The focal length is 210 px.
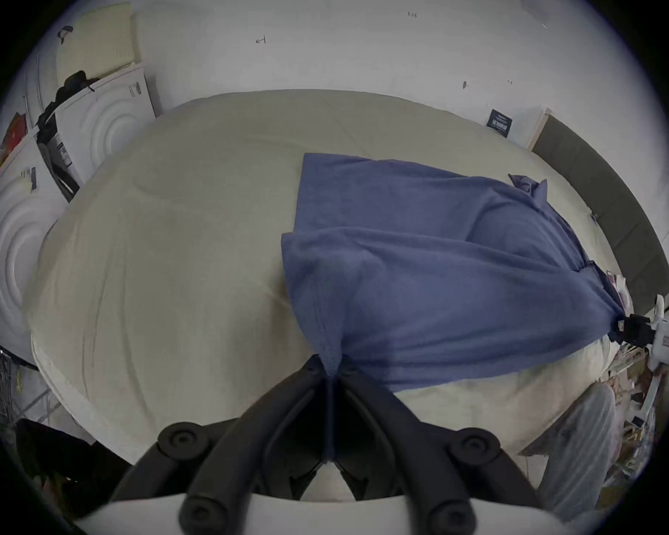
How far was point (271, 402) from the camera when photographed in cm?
6.6

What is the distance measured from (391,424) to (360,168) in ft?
0.921

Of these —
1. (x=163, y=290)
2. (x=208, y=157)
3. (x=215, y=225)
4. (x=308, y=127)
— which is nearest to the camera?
(x=163, y=290)

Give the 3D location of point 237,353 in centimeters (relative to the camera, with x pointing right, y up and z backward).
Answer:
(-7.5, -6.7, -14.2)

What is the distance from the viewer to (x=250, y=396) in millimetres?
129

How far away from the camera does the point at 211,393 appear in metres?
0.124

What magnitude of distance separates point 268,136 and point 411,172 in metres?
0.263

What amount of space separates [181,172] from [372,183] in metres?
0.304

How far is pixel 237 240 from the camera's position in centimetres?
19.2

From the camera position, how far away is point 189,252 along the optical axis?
0.180 m

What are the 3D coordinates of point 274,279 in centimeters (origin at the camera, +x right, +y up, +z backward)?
(-5.2, -1.0, -17.4)

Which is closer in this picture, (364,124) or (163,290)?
(163,290)

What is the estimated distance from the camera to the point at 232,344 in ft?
0.475

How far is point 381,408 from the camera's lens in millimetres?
63

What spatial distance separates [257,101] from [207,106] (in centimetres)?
24.4

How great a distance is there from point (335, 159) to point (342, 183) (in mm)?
58

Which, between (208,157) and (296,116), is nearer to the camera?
(208,157)

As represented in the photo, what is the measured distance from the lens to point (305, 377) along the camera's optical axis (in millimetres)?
84

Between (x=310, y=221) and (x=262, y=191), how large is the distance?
0.081 m

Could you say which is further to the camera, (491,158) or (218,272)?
(491,158)

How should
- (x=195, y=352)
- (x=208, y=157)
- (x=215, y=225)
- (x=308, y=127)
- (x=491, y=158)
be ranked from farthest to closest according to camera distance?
(x=491, y=158) → (x=308, y=127) → (x=208, y=157) → (x=215, y=225) → (x=195, y=352)

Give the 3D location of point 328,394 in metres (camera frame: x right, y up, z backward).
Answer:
(-0.003, -0.061, -0.087)

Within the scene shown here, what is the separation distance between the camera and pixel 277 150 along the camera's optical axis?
0.963 feet
